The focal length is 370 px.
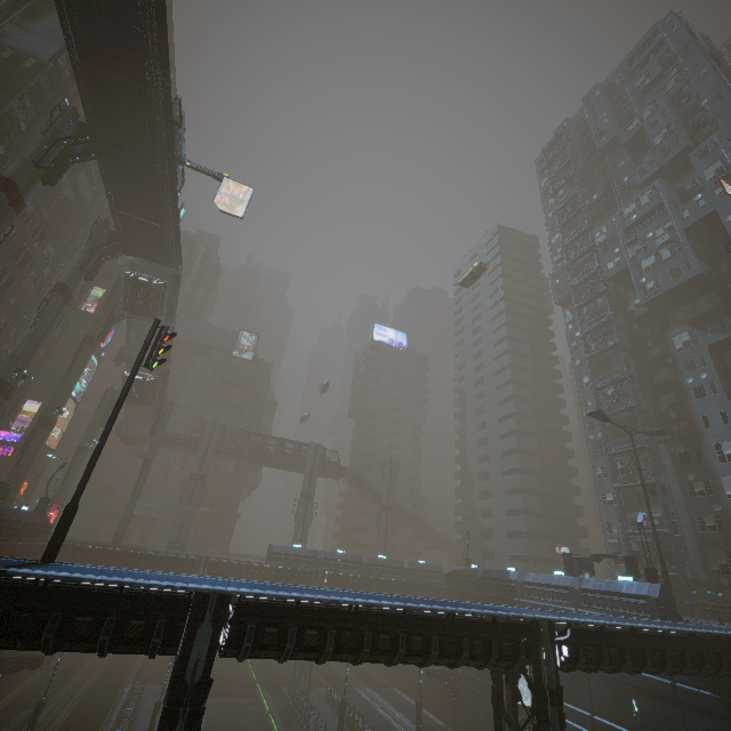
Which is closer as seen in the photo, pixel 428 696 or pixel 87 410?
pixel 428 696

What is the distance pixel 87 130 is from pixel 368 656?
3511 cm

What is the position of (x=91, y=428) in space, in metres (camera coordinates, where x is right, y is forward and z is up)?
(-34.38, 45.94, -7.97)

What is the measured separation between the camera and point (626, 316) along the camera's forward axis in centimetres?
4419

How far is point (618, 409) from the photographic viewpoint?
134 feet

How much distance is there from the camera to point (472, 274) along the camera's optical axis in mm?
45844

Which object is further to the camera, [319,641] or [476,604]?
[476,604]

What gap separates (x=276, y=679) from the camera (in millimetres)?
43969

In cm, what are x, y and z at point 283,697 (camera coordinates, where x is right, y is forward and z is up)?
(-878, 3931, -3569)

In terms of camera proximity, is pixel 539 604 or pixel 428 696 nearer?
pixel 539 604

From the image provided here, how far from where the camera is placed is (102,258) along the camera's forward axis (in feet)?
113

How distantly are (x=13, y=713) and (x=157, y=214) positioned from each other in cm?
4199

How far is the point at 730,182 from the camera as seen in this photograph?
3619cm

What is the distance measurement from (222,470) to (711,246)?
7399cm

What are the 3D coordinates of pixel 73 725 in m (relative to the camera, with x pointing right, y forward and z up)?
(-22.43, 28.09, -27.70)

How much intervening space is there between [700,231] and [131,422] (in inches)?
2919

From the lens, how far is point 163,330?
17234 millimetres

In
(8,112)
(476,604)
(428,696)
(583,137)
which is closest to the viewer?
(476,604)

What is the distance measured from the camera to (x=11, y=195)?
22.2m

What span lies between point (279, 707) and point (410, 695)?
50.8 feet

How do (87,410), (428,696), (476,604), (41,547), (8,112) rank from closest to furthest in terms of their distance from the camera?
(476,604) < (8,112) < (41,547) < (428,696) < (87,410)

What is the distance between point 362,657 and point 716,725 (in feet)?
71.4

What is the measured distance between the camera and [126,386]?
1597 cm
